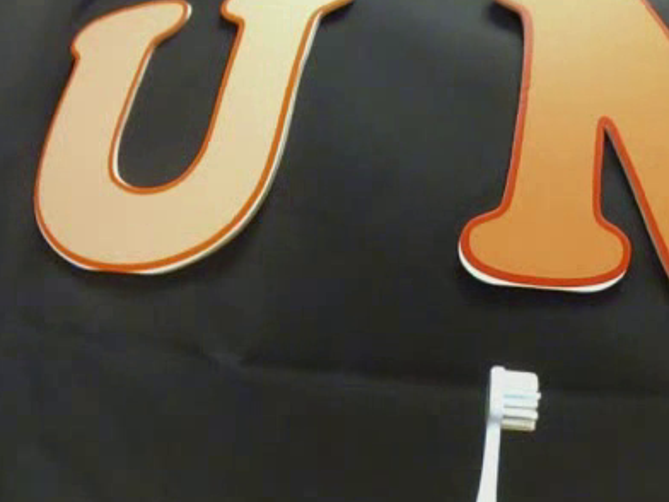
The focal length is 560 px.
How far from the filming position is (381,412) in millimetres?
355

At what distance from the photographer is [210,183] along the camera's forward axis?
16.39 inches

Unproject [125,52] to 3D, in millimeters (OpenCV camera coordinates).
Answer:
(-218, -222, 483)

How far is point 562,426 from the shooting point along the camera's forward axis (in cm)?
32.9

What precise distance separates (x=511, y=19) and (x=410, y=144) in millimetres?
161

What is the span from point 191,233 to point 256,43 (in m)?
0.192

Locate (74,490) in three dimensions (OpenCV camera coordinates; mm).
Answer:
(-239, 215, 390)

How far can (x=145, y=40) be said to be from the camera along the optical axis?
1.580 feet

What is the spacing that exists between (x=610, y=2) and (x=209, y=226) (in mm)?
401

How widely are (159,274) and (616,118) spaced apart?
0.375m

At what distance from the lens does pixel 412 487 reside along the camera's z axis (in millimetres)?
339

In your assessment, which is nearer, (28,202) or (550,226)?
(550,226)

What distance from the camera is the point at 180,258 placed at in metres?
0.406

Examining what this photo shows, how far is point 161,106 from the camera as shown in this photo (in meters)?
0.452

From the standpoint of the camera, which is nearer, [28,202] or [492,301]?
[492,301]

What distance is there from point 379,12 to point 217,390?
0.366 meters

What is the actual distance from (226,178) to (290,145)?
0.056 m

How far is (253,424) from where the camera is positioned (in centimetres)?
36.9

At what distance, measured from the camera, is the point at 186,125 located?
440 millimetres

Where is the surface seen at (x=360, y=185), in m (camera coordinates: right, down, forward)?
(0.018, -0.054, 0.393)
